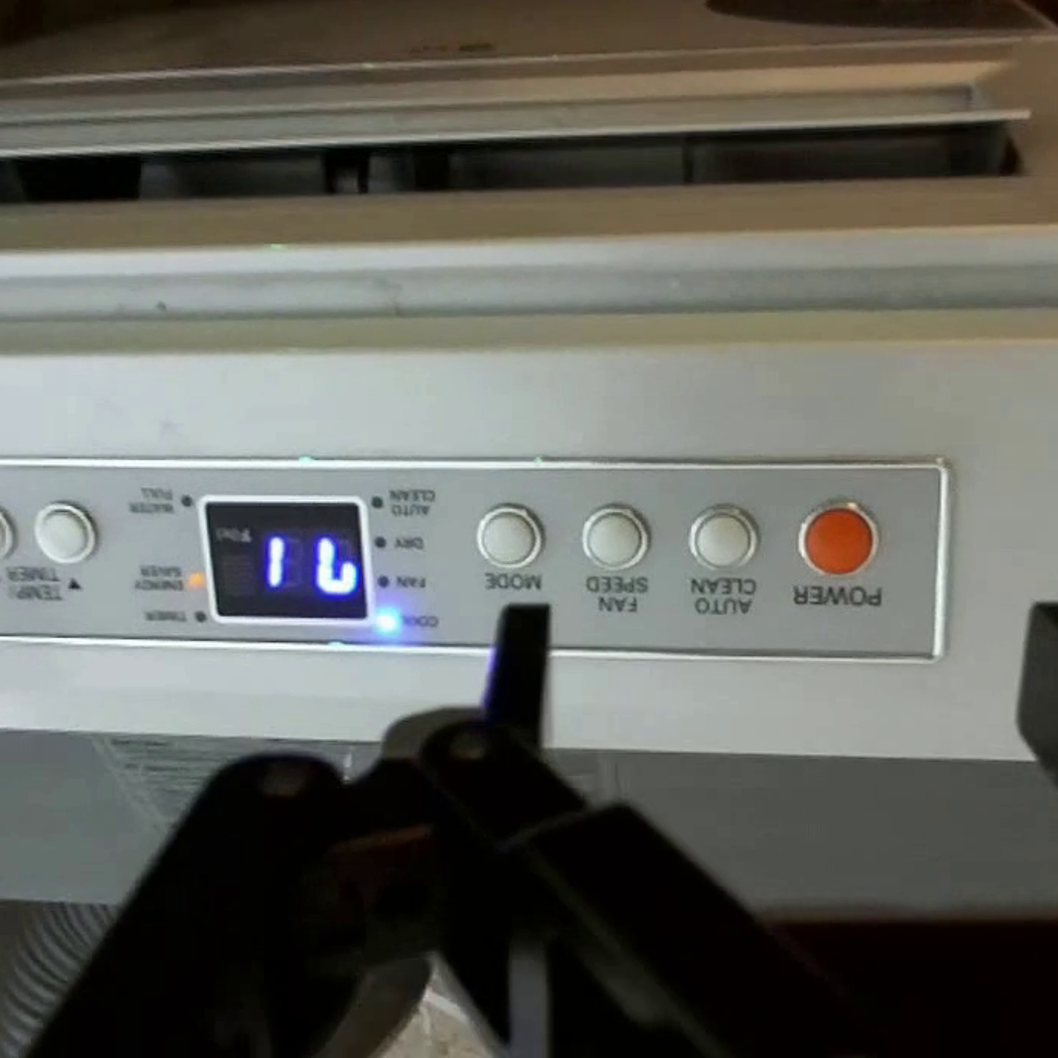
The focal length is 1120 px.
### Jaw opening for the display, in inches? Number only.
1.6

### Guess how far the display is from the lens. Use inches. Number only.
11.0

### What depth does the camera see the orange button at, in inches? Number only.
10.3

